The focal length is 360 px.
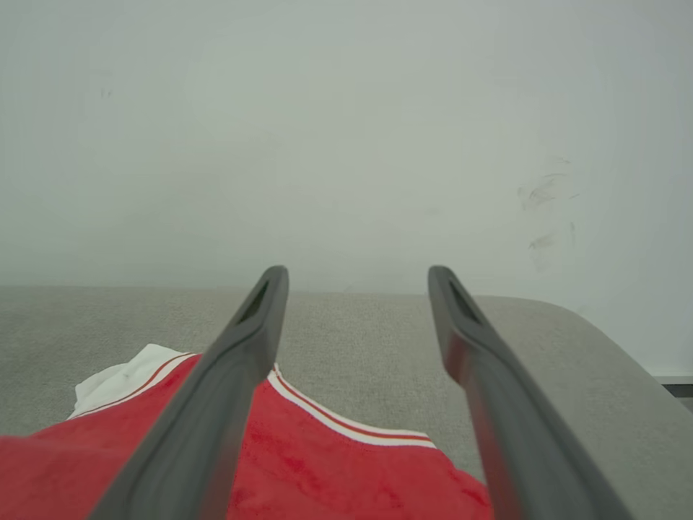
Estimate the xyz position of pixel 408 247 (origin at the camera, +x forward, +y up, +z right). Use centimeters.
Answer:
(64.6, 2.4, 11.5)

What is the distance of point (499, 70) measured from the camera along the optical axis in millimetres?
531

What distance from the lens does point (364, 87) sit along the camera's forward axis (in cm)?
54.6

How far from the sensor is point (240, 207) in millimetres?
625

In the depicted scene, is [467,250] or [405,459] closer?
[405,459]

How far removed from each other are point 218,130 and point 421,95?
0.334 m

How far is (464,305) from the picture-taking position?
0.089 m

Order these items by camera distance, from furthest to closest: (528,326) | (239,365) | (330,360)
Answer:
(528,326) > (330,360) > (239,365)

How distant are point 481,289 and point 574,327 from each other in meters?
0.251

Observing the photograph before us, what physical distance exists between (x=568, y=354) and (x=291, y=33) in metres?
0.569

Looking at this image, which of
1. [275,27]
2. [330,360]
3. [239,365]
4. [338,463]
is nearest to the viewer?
[239,365]

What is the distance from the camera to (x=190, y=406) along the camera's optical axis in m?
0.066

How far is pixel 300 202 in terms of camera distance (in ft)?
2.028

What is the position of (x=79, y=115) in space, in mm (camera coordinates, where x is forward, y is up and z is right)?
(572, 240, -444)

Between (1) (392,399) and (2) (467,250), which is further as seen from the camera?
(2) (467,250)

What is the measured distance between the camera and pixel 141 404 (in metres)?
0.261

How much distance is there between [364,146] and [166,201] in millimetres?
362

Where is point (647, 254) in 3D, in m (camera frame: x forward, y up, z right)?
(0.641, 0.010, 0.575)

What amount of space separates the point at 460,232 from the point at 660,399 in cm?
37.8

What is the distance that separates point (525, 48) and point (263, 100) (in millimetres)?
414

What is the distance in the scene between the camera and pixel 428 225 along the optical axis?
62.9 centimetres

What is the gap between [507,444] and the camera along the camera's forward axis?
6.1cm

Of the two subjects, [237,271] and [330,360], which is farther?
[237,271]
